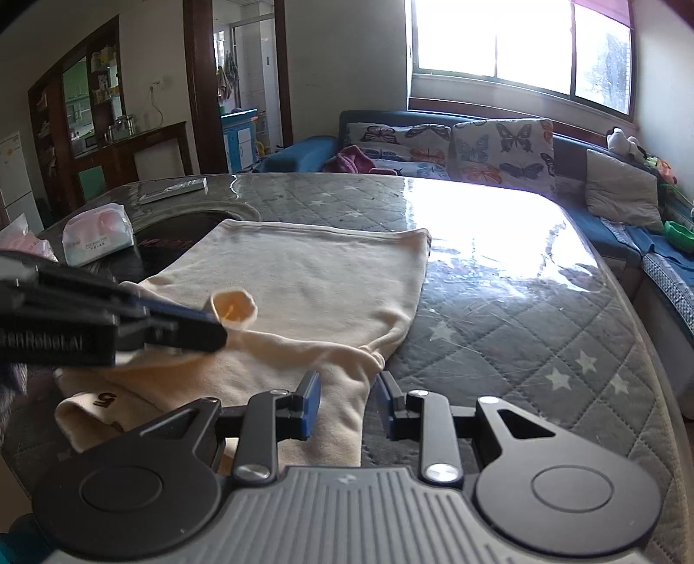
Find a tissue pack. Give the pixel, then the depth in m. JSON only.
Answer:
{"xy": [98, 241], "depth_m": 0.376}

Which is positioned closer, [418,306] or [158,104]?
[418,306]

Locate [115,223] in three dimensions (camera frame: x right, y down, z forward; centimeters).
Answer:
(-35.5, -12.0, 38.9)

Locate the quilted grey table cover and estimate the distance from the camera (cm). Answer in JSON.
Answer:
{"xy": [520, 329], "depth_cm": 24.4}

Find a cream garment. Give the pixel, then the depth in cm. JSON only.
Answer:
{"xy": [312, 277], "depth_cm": 30.5}

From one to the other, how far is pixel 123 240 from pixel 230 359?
0.36 m

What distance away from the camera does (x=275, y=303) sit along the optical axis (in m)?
0.28

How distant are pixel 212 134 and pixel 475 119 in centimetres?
203.9

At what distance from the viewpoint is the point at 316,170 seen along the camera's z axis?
151.7 centimetres

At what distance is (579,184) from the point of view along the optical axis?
59.19 inches

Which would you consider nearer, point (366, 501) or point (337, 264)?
point (366, 501)

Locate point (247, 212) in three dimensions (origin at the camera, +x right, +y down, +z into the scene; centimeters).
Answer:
(-15.8, -14.1, 47.9)

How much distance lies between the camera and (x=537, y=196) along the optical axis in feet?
1.74

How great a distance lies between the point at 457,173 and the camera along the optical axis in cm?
164.1

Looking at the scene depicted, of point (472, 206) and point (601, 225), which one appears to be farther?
point (601, 225)

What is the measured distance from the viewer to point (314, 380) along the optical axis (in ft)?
0.40

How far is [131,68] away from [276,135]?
2473 mm

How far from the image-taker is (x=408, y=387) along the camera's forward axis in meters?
0.21

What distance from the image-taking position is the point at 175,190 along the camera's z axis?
597mm

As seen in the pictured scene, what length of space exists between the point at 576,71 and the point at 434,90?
1350 mm

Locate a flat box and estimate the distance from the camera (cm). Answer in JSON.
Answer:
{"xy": [173, 188], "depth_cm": 60.3}
